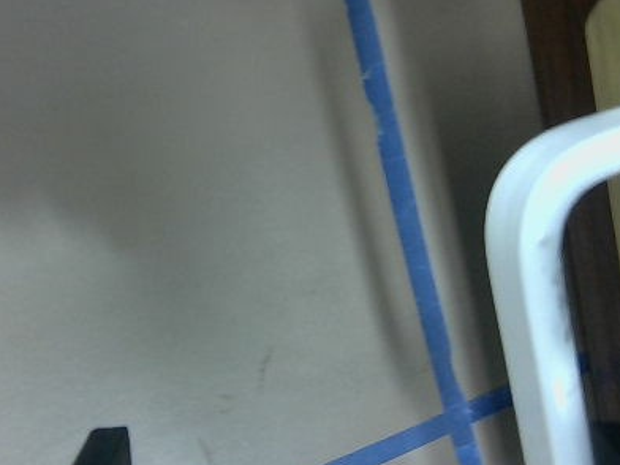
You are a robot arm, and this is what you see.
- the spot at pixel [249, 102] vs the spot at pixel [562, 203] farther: The spot at pixel [249, 102]
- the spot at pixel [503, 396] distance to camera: 31.6 cm
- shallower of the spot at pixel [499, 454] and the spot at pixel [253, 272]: The spot at pixel [253, 272]
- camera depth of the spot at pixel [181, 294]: 26.7 cm
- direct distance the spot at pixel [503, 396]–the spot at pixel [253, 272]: 12.3 cm
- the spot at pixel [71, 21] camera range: 23.4 cm
